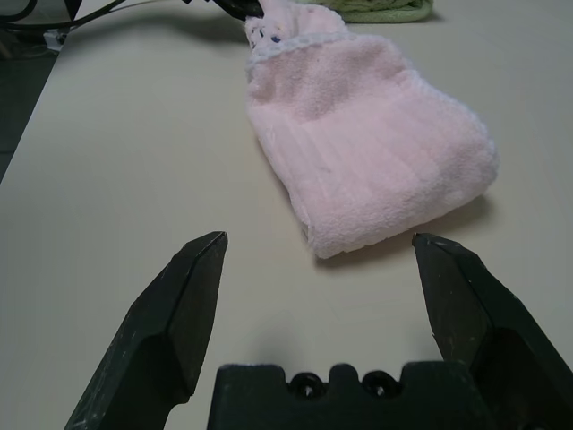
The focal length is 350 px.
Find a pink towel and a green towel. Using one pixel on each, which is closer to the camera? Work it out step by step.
Pink towel: at (374, 152), depth: about 21.2 cm
Green towel: at (403, 15), depth: about 43.5 cm
Compare the depths: 21.2 < 43.5
Closer to the camera: pink towel
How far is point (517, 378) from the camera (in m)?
0.072
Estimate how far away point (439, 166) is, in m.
0.194
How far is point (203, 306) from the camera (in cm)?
10.1
